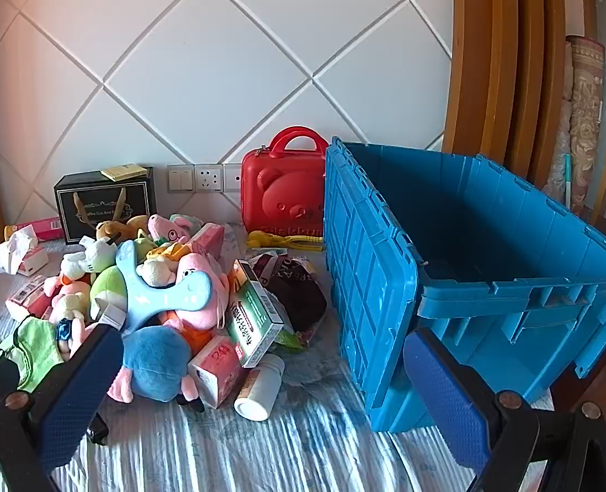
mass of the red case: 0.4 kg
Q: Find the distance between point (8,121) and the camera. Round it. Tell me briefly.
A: 69cm, roughly.
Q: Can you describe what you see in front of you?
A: A pile of soft toys, boxes and other small items lies on a striped, wrinkled cloth beside an open blue plastic crate, with a red case and a white tiled wall behind them.
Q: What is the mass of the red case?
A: 0.4 kg
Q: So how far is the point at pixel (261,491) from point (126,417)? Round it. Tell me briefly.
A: Just about 22cm.
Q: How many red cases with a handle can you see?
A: One
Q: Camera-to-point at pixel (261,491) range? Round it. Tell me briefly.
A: Maybe 34cm.
